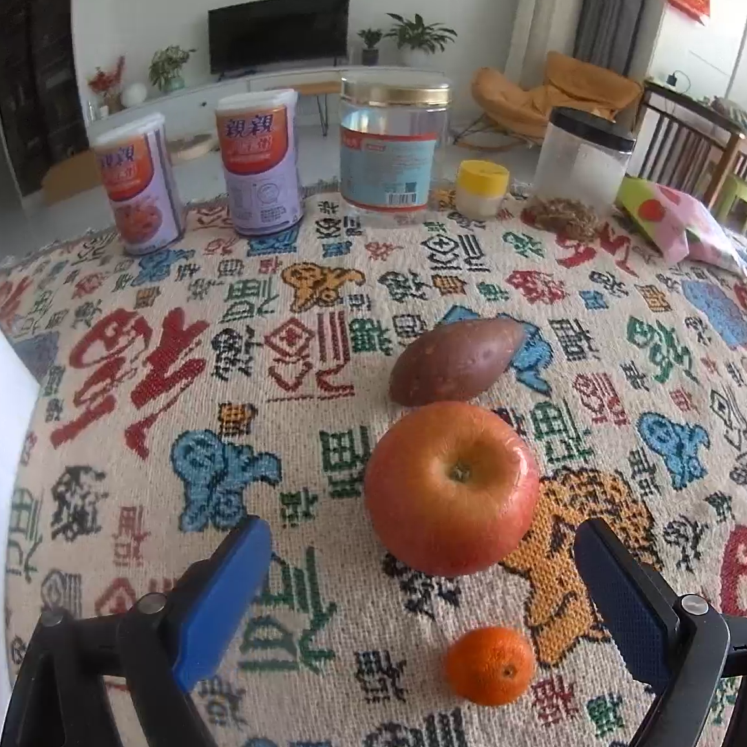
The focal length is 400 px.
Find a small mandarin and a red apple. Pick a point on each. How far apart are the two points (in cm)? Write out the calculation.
Small mandarin: at (490, 664), depth ≈ 11.7 cm
Red apple: at (452, 486), depth ≈ 12.6 cm
Gap in the image plane ≈ 6.5 cm
Depth gap = 12.6 - 11.7 = 0.9 cm
Total distance = sqrt(gap in the image plane^2 + depth gap^2) = sqrt(6.5^2 + 0.9^2) = 6.6 cm
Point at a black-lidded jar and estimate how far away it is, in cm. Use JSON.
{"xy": [584, 160], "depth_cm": 28.0}
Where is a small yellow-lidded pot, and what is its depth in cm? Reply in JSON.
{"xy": [482, 187], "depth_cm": 30.6}
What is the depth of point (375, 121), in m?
0.234
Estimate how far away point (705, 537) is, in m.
0.173
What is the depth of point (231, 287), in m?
0.251
